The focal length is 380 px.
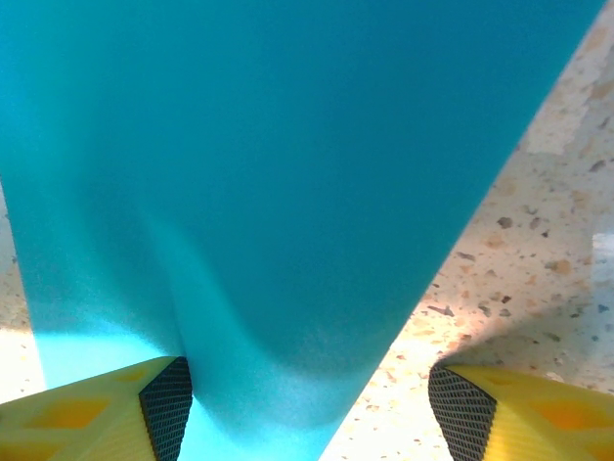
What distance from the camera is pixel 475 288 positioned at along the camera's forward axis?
2.88 inches

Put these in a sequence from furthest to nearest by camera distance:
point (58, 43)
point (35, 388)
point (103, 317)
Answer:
point (35, 388) → point (103, 317) → point (58, 43)

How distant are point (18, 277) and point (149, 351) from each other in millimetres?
39

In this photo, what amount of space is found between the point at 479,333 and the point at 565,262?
0.073ft

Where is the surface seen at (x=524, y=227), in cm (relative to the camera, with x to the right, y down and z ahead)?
(3.7, -0.1, 6.5)

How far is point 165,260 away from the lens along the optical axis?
0.271 feet

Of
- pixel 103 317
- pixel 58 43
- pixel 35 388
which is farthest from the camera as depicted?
pixel 35 388

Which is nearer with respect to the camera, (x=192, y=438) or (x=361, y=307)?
(x=361, y=307)

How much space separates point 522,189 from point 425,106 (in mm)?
22

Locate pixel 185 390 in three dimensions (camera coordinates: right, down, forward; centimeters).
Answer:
(-2.9, 3.7, 8.9)

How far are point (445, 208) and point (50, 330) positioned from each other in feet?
0.362

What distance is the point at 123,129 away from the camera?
0.228ft

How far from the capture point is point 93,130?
7.1 centimetres

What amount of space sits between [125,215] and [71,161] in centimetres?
1.4

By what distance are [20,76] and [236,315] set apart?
6.1 centimetres

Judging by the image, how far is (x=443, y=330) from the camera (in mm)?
81

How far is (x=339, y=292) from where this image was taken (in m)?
0.077

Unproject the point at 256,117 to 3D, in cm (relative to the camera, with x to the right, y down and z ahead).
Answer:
(-0.8, -1.8, 6.3)

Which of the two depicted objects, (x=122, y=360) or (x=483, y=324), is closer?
(x=483, y=324)

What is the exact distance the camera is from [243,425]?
105 millimetres

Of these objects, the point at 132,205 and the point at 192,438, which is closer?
the point at 132,205

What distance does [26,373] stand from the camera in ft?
0.409

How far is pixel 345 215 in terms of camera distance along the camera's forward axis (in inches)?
2.66
